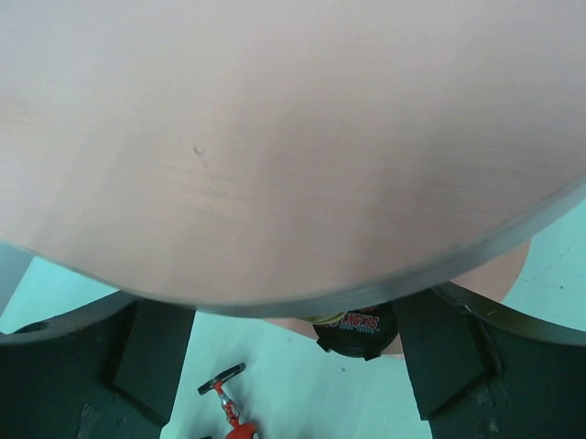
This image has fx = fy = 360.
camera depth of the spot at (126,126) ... 2.9 inches
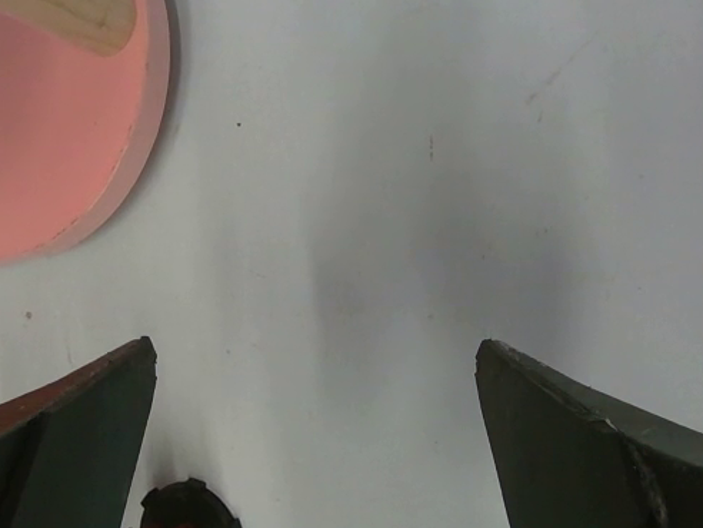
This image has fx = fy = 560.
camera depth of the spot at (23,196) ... 10.0 inches
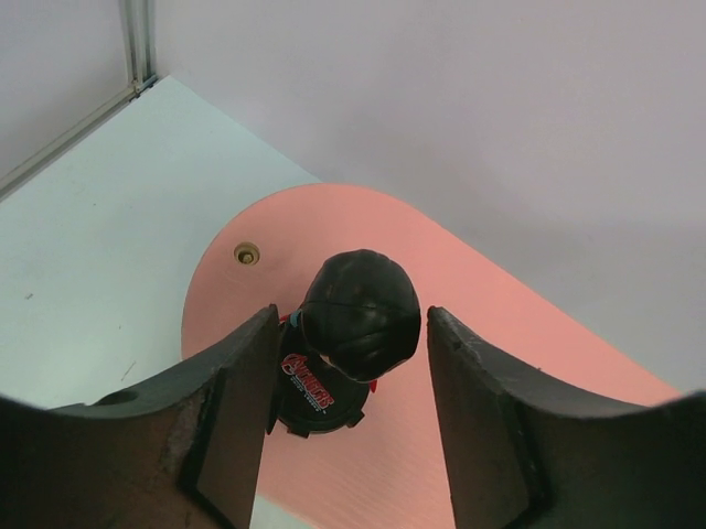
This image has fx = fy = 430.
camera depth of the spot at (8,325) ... 18.5 inches
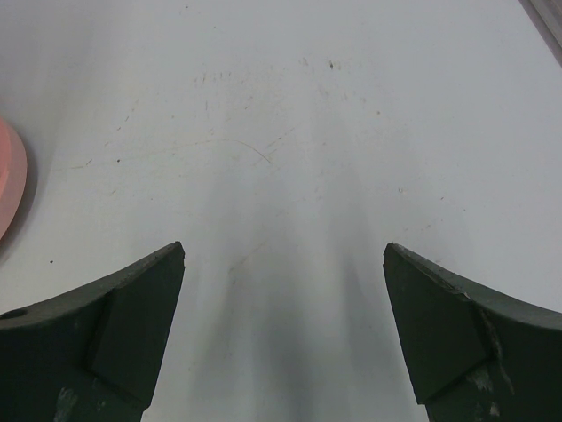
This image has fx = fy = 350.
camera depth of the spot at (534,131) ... 9.4 inches
